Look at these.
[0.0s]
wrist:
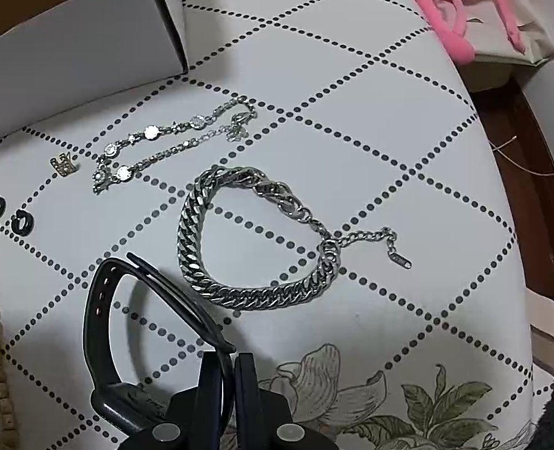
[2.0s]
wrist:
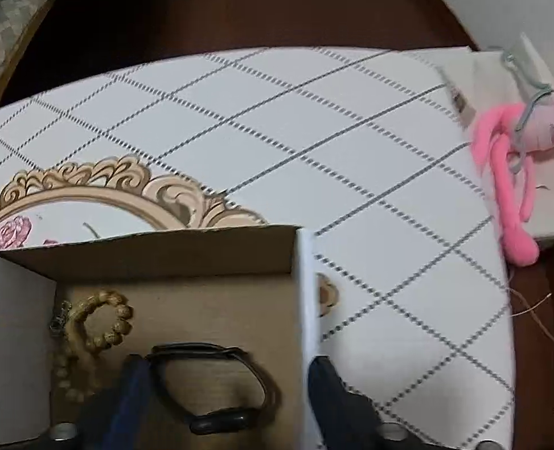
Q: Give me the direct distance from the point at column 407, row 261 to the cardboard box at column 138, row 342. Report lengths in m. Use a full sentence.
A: The segment joining the point at column 407, row 261 and the cardboard box at column 138, row 342 has a length of 0.182 m.
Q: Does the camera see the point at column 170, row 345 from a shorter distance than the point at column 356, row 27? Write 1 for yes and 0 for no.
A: 1
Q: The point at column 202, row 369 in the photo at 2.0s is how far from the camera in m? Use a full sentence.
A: The point at column 202, row 369 in the photo at 2.0s is at a depth of 0.193 m.
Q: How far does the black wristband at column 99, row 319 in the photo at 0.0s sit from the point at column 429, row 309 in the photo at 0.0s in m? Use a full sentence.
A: Measured point to point, the point at column 429, row 309 in the photo at 0.0s and the black wristband at column 99, row 319 in the photo at 0.0s are 0.141 m apart.
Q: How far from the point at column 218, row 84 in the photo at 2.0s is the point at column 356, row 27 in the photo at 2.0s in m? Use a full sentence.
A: The direct distance between the point at column 356, row 27 in the photo at 2.0s and the point at column 218, row 84 in the photo at 2.0s works out to 0.910 m.
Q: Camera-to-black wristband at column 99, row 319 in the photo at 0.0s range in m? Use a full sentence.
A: The camera sees the black wristband at column 99, row 319 in the photo at 0.0s at a depth of 0.129 m.
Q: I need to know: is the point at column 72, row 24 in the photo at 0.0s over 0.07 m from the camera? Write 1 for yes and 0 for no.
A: 1
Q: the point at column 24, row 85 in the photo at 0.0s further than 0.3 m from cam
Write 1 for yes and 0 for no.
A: 0
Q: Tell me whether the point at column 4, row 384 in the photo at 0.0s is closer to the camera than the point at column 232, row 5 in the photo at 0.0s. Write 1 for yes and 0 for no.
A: 1
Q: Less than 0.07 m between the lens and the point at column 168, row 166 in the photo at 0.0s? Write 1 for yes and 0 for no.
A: 0
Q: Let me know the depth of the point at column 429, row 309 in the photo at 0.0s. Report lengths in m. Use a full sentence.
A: The point at column 429, row 309 in the photo at 0.0s has a depth from the camera of 0.139 m.
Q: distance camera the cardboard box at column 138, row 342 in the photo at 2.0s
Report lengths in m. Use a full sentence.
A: Relative to the camera, the cardboard box at column 138, row 342 in the photo at 2.0s sits at a depth of 0.200 m.
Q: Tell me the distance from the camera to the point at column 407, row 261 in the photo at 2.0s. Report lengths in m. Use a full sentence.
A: Seen from the camera, the point at column 407, row 261 in the photo at 2.0s lies at a depth of 0.219 m.
